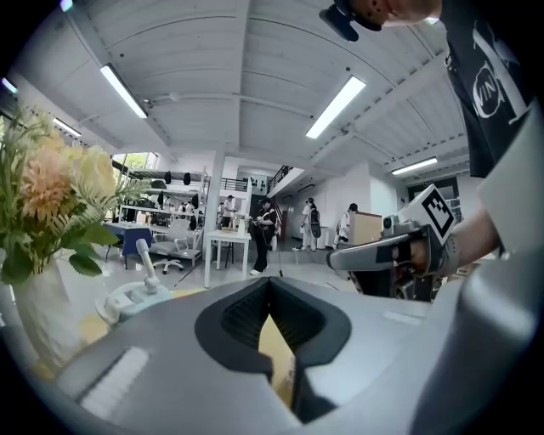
Which is the closer of the two, pixel column 347, row 123 or pixel column 366, row 159? -> pixel column 347, row 123
Find the depth of pixel column 212, row 228. (Unit: meters) -> 2.67
Estimate how far from the lens pixel column 194, row 222 is. (Unit: meters) -> 2.15
What is the depth value of pixel column 263, row 122 (meters)? -> 2.19
